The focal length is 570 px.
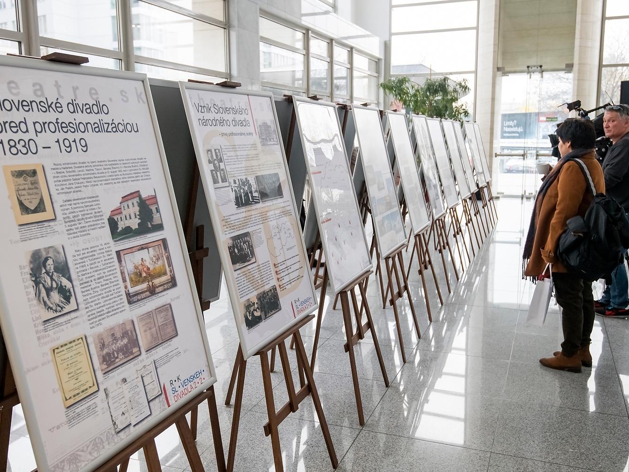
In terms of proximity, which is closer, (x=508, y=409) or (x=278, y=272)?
(x=278, y=272)

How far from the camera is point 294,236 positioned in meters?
2.54

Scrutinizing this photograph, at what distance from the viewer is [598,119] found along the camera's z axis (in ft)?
18.9

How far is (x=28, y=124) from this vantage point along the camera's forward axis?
4.43 feet

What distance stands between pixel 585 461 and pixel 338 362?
164 cm

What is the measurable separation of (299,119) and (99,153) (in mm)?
1462

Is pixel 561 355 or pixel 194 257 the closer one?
pixel 194 257

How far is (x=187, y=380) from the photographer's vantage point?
1708mm

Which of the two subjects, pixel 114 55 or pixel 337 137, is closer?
pixel 337 137

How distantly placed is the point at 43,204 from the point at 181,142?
1022 mm

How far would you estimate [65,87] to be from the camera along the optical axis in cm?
148

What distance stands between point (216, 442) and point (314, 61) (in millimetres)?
10542

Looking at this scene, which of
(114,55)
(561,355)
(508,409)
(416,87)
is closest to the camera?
(508,409)

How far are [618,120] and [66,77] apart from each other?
4.39 m

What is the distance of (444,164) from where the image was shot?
243 inches

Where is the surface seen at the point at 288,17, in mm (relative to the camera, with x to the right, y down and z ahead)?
(-468, -3928, 10198)

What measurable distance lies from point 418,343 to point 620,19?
11.7 metres

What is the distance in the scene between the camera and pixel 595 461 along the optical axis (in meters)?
2.62

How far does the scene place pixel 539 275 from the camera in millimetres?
3710

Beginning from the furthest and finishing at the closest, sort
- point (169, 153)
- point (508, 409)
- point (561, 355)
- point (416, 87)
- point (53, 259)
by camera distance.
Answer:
point (416, 87) → point (561, 355) → point (508, 409) → point (169, 153) → point (53, 259)

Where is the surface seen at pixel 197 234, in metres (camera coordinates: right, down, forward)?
(-0.51, -0.01, 2.46)

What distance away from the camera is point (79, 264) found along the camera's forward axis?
4.59 ft

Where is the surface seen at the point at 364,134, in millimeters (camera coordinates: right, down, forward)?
(329, -662, 3705)
